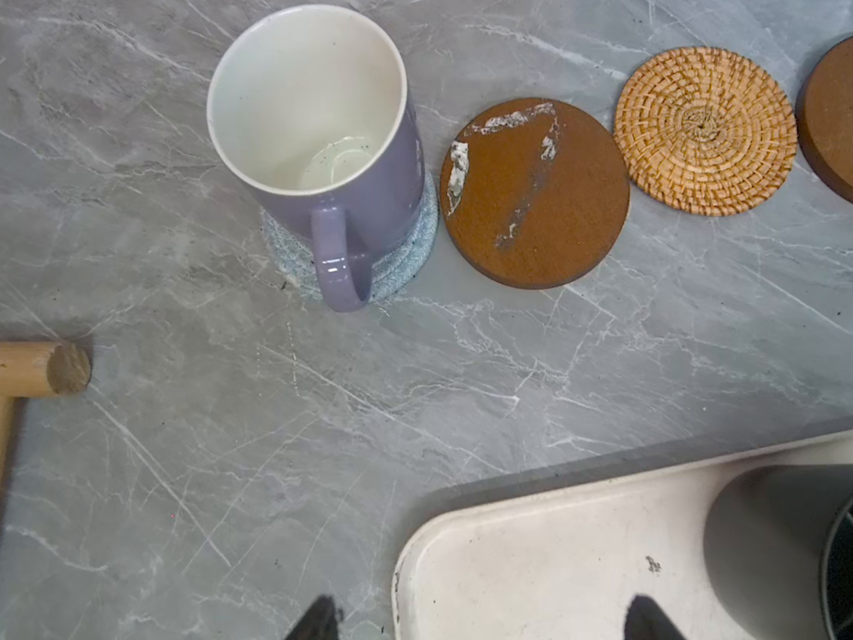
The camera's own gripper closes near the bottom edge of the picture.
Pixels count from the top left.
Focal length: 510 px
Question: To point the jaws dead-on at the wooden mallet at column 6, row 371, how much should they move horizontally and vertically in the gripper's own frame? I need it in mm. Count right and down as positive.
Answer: -249, 45

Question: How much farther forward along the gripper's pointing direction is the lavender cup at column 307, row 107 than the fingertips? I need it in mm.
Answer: 228

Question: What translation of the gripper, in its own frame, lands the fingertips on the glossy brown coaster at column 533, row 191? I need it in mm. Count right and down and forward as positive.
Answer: 27, -27, 232

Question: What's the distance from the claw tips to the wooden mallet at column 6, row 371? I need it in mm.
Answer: 302

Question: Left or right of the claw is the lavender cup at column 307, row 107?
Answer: left

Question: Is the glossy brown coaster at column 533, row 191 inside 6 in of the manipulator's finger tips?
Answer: no

